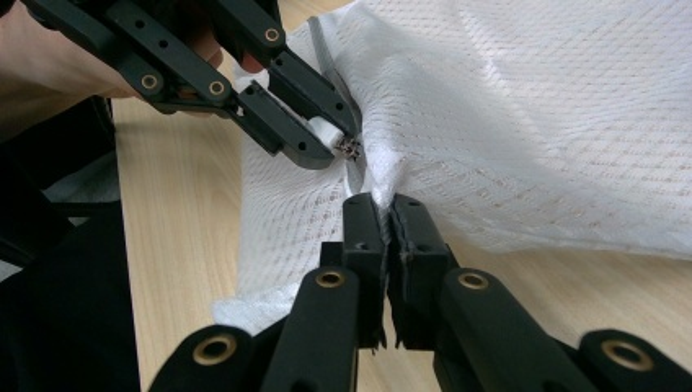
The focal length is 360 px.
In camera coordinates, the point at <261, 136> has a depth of 5.4 inches.
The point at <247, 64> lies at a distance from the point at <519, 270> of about 6.0 inches.
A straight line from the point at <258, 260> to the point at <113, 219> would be 11.0 inches long.
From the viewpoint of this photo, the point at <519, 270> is 5.8 inches away.
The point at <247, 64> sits 6.6 inches from the camera.
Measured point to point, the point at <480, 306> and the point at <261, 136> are 4.1 inches apart.
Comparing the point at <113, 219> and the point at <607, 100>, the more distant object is the point at <113, 219>.
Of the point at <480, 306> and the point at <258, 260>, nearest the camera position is the point at <480, 306>.
